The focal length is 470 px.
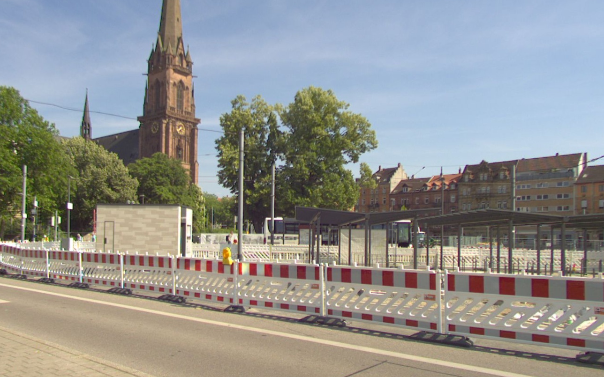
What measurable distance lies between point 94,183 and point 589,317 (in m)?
65.5

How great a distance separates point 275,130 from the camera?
6432 centimetres

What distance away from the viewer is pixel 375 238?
2458cm

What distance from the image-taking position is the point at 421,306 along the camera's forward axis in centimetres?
1098

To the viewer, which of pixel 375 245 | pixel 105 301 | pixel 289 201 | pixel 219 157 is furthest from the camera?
pixel 219 157

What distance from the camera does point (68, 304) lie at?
9.62 m

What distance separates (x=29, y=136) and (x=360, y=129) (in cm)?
4310

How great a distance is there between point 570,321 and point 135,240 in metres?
15.7

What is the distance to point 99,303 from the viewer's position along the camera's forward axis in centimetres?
1010

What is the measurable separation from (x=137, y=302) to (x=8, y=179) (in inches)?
2163

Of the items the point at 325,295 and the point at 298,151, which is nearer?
the point at 325,295

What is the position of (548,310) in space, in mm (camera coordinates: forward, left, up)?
(10014, -4950, -2416)

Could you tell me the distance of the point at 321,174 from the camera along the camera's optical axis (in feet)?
192

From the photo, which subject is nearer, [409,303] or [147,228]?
[409,303]

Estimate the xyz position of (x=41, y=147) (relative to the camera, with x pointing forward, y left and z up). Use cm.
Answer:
(5649, 3300, 523)

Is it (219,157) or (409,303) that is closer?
(409,303)

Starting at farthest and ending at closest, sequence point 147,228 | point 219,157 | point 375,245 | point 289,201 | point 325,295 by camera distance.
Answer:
point 219,157
point 289,201
point 375,245
point 147,228
point 325,295

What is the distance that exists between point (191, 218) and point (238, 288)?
9.06 meters

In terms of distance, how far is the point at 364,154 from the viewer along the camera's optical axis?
200ft

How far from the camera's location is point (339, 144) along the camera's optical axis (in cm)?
5873

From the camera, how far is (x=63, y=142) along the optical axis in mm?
67920

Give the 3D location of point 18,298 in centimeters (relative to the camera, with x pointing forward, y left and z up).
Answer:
(1030, 673, -254)

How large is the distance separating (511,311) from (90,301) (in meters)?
10.0
